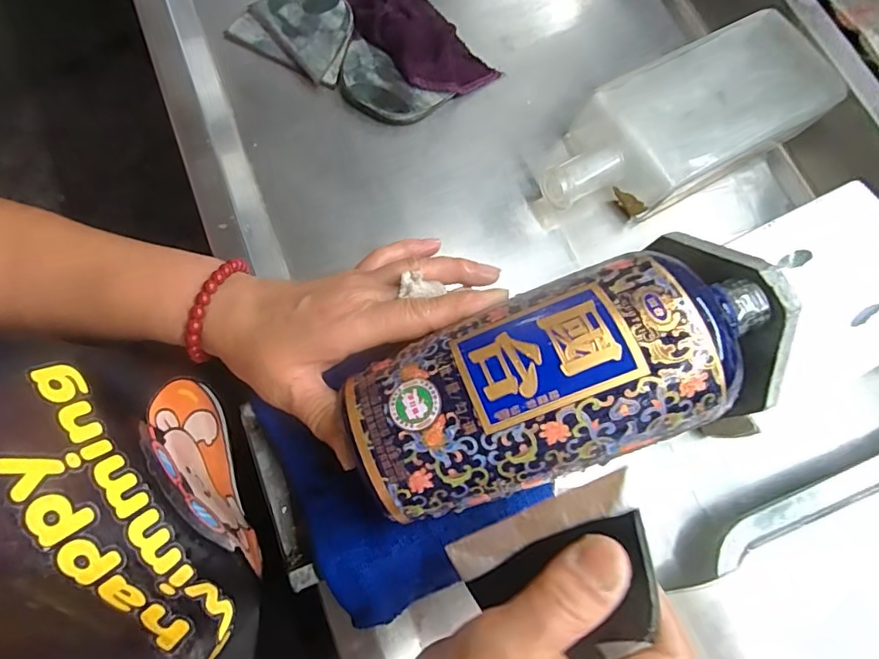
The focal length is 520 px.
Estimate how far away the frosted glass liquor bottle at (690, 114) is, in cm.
37.9
